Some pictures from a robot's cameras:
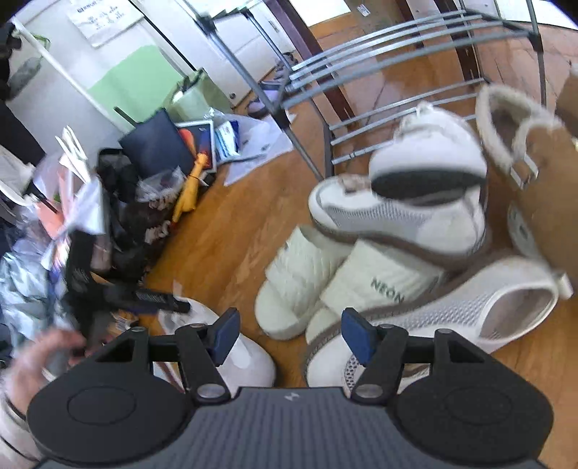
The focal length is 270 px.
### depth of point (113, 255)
Roughly 23.9 inches.

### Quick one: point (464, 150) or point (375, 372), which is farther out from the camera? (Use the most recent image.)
Point (464, 150).

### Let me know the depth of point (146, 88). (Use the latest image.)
Roughly 33.9 inches.

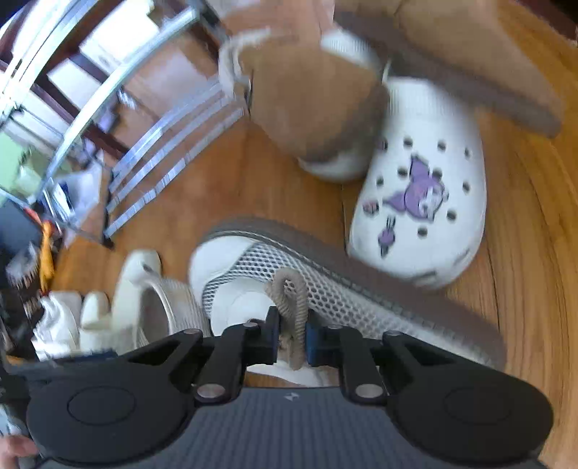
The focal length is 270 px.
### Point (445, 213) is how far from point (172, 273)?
Roughly 14.3 inches.

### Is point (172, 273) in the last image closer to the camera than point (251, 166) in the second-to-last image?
Yes.

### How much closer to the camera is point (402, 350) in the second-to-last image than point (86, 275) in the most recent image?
18.4 inches.

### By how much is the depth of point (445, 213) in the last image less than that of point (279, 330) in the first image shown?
7.1 inches.

